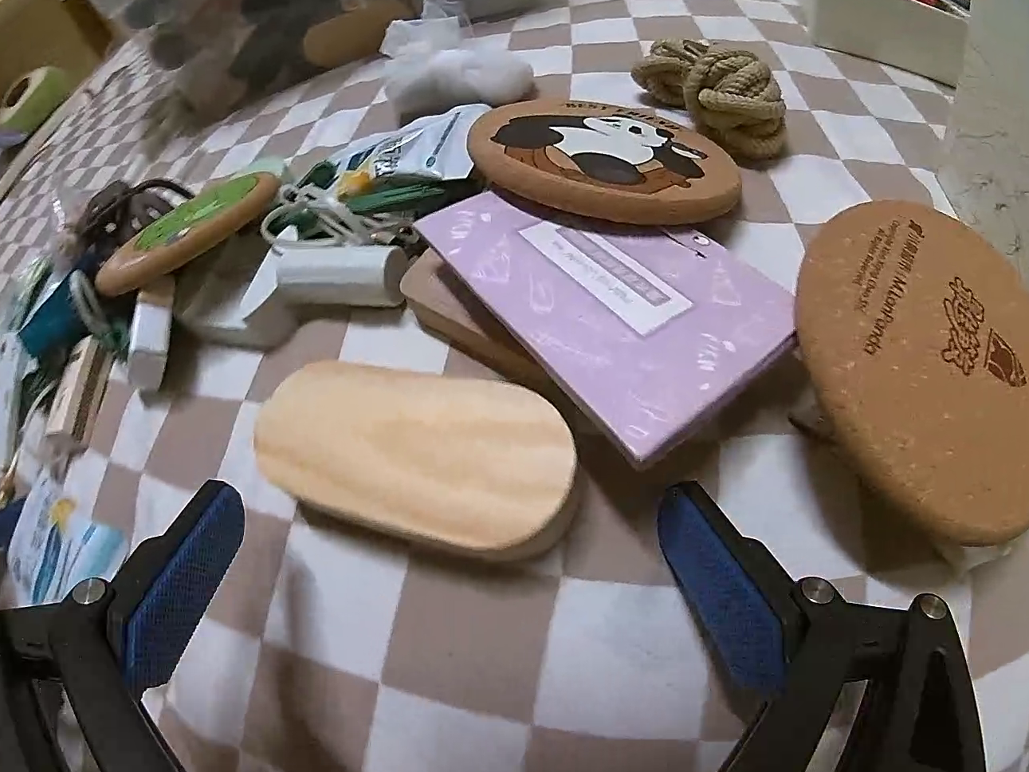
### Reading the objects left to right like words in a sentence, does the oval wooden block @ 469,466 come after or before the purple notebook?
before

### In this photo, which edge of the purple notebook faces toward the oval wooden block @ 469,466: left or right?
left

